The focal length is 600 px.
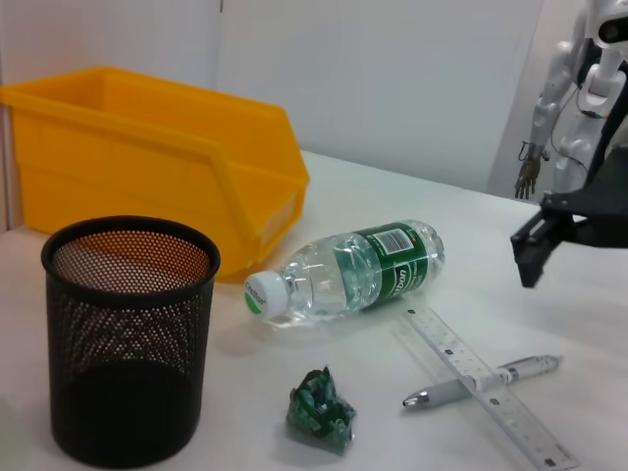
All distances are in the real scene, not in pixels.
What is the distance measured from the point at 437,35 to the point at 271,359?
0.521m

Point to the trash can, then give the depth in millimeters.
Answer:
(148,147), 426 millimeters

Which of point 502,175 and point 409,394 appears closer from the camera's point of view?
point 409,394

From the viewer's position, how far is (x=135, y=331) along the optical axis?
10.46 inches

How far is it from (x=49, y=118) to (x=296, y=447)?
0.969 ft

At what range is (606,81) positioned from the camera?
1.679 metres

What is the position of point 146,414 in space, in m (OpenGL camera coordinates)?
(-0.077, -0.085, -0.289)

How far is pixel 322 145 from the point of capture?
2.738 ft

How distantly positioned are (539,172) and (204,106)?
1996 mm

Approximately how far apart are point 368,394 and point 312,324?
0.079 m

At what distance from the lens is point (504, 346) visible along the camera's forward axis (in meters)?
0.452

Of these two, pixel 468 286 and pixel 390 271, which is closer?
pixel 390 271

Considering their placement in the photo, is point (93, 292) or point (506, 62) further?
point (506, 62)

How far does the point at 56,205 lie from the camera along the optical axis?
47.9 centimetres

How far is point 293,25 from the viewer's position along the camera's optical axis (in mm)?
775

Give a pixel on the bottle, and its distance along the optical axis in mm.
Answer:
(348, 270), 427 mm

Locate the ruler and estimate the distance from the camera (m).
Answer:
(483, 392), 0.391 m

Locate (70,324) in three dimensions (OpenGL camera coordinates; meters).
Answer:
(-0.105, -0.038, -0.267)

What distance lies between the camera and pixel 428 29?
2.460ft

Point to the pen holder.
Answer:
(129, 343)

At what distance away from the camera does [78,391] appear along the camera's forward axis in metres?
0.281
